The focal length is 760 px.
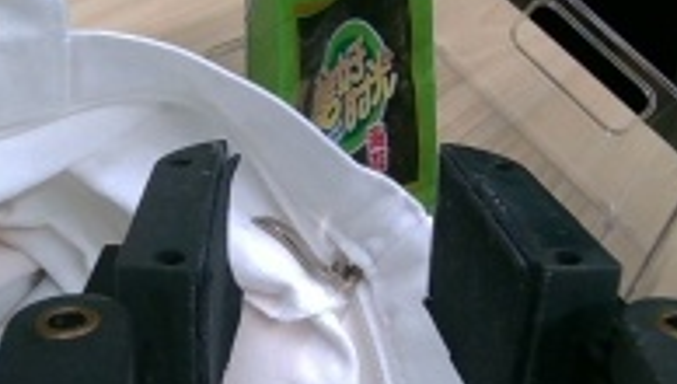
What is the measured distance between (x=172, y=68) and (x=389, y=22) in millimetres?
125

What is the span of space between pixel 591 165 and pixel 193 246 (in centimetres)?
43.4

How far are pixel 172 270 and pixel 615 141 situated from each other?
0.48m

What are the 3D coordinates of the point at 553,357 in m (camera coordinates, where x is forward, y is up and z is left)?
(0.083, -0.018, -0.023)

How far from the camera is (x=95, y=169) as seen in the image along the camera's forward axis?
210mm

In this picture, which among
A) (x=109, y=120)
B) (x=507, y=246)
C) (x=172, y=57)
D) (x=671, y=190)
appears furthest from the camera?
(x=671, y=190)

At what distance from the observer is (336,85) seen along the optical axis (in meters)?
0.28

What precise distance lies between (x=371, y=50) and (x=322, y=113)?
36 millimetres

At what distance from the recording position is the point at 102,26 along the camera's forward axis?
0.34m

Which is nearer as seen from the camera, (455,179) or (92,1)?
(455,179)

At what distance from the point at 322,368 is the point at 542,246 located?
0.433 feet

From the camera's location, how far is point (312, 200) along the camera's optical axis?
0.21 m

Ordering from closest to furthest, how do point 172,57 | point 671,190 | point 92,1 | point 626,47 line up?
point 172,57
point 92,1
point 626,47
point 671,190

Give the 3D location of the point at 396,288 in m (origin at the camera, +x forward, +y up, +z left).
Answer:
(0.207, -0.026, -0.015)

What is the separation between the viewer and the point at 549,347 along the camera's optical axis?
82mm

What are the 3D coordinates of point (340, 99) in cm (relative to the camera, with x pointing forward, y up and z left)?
(28.1, 3.4, 0.0)

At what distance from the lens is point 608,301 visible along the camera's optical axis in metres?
0.08

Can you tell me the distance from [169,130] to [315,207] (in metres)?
0.05

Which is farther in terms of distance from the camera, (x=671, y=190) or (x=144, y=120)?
(x=671, y=190)

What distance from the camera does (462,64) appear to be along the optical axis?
1.568 feet

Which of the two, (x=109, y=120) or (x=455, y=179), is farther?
(x=109, y=120)

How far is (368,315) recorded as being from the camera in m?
0.21

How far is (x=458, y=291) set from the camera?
10.2cm
